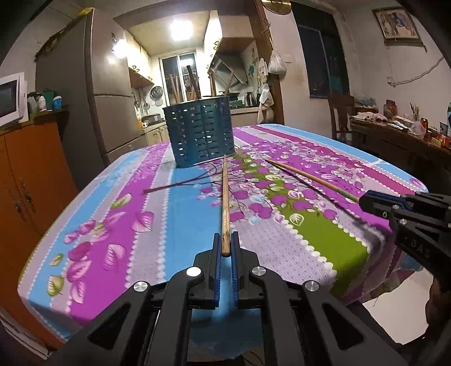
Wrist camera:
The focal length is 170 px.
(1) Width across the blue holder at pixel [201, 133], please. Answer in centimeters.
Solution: 14.3 cm
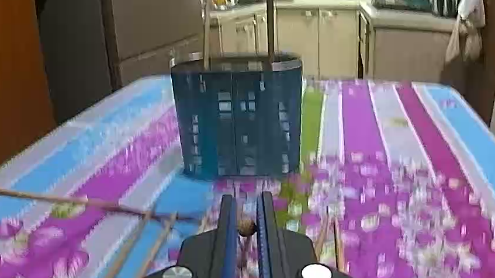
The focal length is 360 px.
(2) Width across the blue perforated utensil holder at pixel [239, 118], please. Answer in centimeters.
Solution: 14.5 cm
